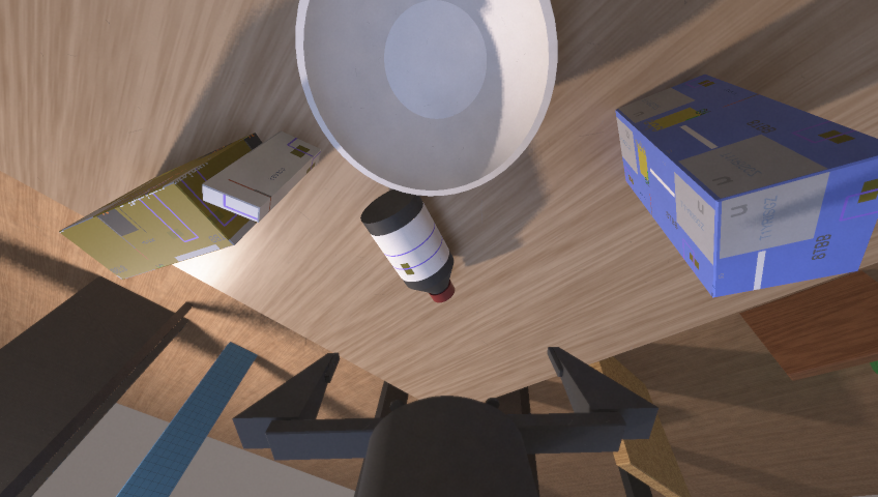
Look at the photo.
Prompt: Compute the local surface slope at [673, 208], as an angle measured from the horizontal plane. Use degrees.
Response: 90

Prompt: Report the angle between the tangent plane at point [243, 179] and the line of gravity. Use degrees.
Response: 0

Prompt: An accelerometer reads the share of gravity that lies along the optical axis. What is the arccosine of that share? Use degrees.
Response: 39

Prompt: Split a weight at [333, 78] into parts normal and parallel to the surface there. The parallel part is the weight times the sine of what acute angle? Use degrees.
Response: 62

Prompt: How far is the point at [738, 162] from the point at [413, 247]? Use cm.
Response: 23

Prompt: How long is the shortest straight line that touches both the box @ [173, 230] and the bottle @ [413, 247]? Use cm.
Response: 8

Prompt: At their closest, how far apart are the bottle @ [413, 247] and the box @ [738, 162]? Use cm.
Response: 18

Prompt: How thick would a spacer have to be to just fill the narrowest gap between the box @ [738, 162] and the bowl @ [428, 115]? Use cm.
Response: 7

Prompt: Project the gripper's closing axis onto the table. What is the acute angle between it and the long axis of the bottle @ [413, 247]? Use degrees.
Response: 67

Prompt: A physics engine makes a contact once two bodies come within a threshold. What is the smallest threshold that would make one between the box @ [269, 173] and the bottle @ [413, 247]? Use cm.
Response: 6

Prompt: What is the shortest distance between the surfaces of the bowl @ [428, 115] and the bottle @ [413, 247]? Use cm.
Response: 3

